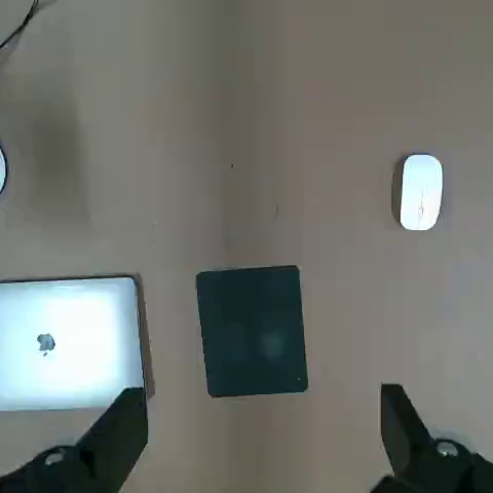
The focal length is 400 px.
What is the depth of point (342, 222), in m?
0.61
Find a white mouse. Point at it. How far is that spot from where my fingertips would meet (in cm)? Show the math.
Where the fingertips would meet: pixel (267, 387), depth: about 15.6 cm
White mouse: pixel (423, 169), depth: about 58.5 cm
Ahead = object depth - fingertip depth = 58.5 - 15.6 = 42.9 cm
Right of the fingertips: about 20.7 cm
Down from the fingertips: about -17.0 cm
Total distance = sqrt(ahead^2 + right^2 + down^2) = sqrt(42.9^2 + 20.7^2 + (-17.0)^2) = 50.6 cm
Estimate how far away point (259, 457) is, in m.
0.66
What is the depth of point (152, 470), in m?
0.67
